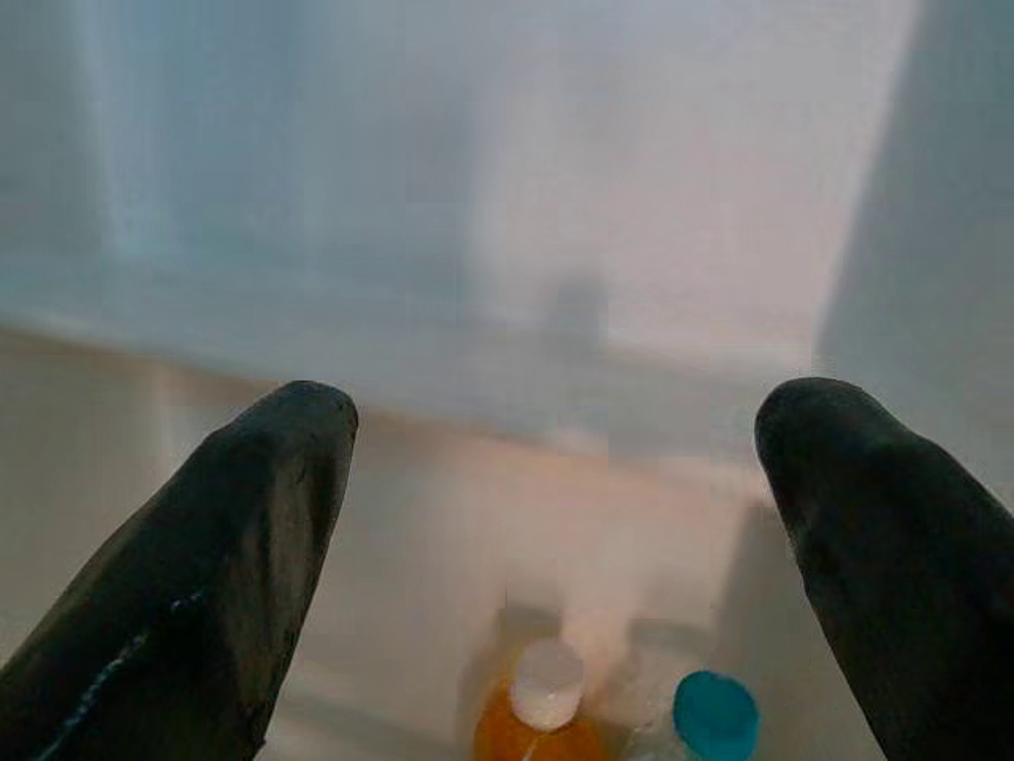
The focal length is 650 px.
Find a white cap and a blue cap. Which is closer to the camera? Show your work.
White cap: at (547, 688), depth ≈ 26.2 cm
Blue cap: at (716, 720), depth ≈ 22.6 cm
Comparison: 22.6 < 26.2
Answer: blue cap
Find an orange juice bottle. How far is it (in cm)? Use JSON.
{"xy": [529, 722], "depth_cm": 26.7}
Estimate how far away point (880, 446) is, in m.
0.076
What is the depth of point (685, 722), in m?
0.232
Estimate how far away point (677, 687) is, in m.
0.243
